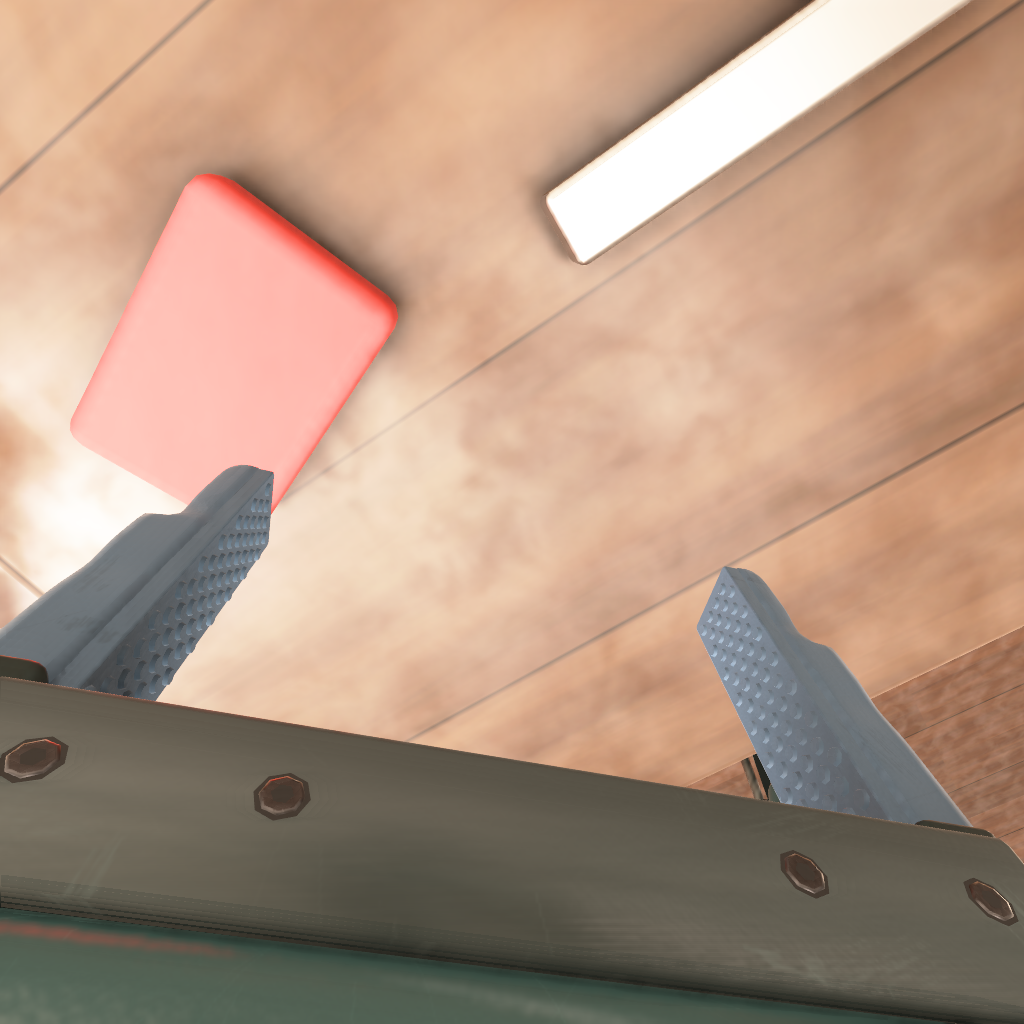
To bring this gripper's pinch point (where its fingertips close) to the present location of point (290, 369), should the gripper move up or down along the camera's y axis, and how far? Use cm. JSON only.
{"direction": "up", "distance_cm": 6.0}

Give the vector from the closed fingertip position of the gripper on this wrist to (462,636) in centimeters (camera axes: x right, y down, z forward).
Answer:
(-2.1, 4.9, 14.4)

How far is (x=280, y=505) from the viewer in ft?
0.863

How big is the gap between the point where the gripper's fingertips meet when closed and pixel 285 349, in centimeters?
11.6

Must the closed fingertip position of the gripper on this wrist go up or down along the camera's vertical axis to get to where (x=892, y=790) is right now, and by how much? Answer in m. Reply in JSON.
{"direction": "down", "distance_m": 0.032}

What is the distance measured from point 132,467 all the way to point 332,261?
0.106 meters

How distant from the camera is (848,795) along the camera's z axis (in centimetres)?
9.7

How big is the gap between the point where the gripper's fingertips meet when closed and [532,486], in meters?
0.115

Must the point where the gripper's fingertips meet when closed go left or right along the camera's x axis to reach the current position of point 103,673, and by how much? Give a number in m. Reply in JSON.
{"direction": "left", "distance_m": 0.051}

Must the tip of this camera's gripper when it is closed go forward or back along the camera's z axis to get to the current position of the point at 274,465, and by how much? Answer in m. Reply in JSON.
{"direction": "forward", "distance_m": 0.076}

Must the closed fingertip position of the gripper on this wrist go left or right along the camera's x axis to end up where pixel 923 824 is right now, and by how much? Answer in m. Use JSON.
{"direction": "right", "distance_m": 0.061}

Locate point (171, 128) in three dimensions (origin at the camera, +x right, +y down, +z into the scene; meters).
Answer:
(-0.113, -0.127, 0.204)

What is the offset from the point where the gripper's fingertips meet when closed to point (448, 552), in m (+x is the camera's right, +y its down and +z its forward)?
(-0.026, 0.008, 0.124)

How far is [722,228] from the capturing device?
225 millimetres

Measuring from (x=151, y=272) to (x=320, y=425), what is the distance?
71 millimetres

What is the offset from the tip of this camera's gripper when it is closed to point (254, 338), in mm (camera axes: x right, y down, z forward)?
(-84, -70, 56)

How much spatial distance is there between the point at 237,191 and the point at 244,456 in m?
0.088

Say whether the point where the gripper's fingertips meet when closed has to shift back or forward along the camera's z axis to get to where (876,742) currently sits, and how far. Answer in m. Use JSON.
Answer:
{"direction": "back", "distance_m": 0.050}

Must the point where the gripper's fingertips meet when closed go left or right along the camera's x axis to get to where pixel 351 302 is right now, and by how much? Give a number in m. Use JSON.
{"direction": "left", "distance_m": 0.051}

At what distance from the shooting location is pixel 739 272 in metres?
0.232
